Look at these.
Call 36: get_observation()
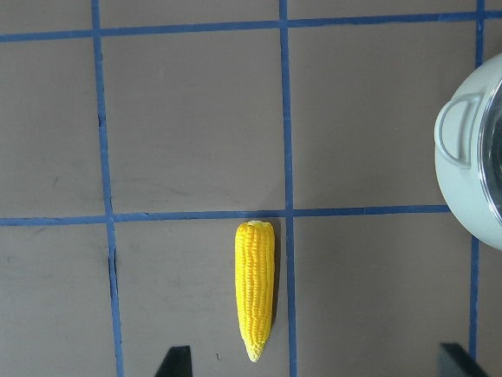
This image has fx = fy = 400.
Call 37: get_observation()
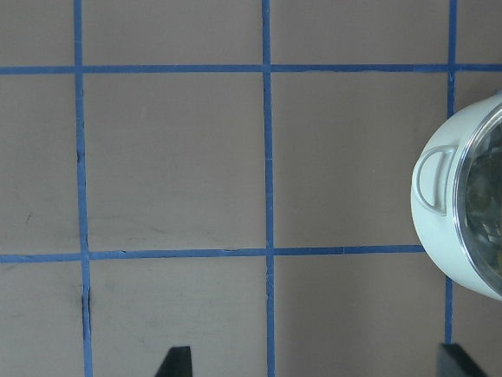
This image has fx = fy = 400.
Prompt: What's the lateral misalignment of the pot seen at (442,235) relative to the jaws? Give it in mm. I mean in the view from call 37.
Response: That's 163mm right.

